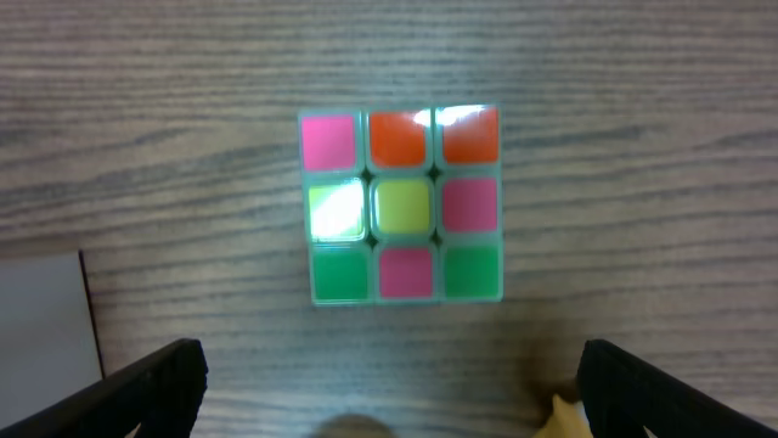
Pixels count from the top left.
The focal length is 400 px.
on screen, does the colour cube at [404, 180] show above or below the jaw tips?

above

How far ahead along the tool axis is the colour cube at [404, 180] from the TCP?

31 mm

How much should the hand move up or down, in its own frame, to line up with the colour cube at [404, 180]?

up 35 mm

